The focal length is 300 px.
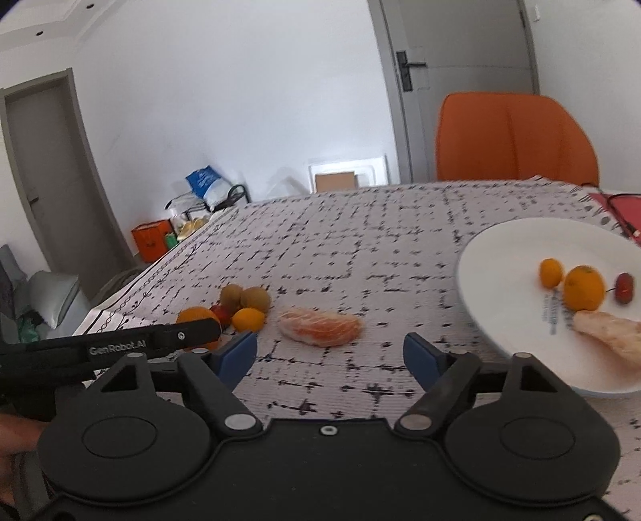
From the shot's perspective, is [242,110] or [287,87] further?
[242,110]

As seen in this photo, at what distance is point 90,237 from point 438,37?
293.4 centimetres

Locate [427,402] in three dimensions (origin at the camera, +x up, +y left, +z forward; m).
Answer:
(-0.033, -0.023, 0.063)

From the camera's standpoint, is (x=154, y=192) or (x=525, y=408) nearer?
(x=525, y=408)

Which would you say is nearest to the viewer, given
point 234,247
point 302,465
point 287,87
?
point 302,465

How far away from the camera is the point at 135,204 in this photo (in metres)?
2.251

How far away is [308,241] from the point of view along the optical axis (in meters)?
0.375

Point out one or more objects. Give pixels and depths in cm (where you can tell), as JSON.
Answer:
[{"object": "white plate", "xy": [500, 248], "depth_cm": 23.3}, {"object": "orange chair", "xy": [517, 136], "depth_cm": 61.4}, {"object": "small red fruit", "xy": [623, 287]}]

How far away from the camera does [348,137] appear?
1.612m

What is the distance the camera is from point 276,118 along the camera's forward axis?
5.396 feet

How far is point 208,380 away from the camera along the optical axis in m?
0.072

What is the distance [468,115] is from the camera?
609 millimetres

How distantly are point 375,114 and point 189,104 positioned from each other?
126.0 centimetres

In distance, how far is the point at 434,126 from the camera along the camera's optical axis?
4.741 feet

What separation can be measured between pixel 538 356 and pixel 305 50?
1.785 meters

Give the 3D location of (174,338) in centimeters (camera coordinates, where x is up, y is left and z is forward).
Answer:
(-4.6, 9.7, 16.6)

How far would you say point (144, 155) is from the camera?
1960 millimetres

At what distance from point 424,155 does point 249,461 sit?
5.666 ft
